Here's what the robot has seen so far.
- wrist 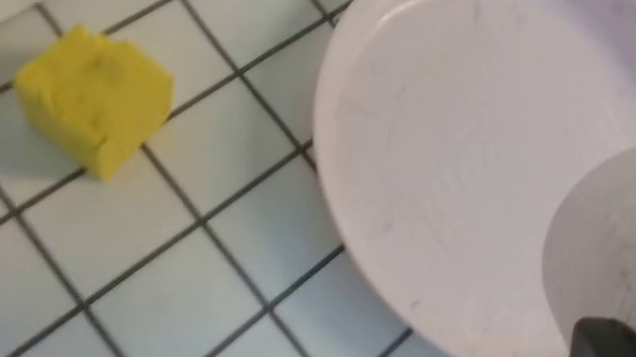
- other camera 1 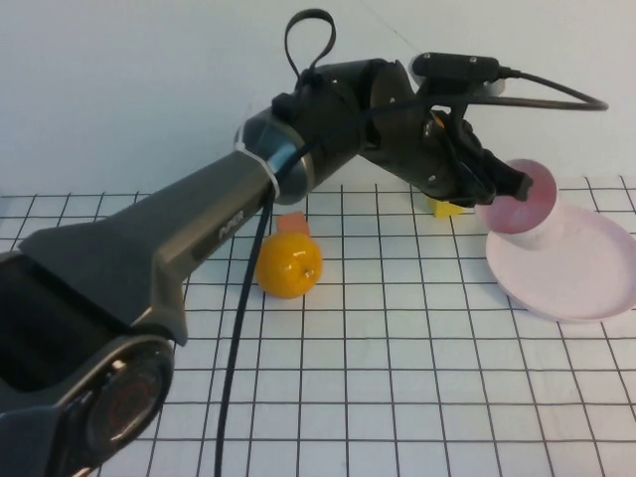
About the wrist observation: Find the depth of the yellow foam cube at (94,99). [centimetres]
25.1 centimetres.
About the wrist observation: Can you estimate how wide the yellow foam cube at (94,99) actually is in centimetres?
4.6 centimetres.
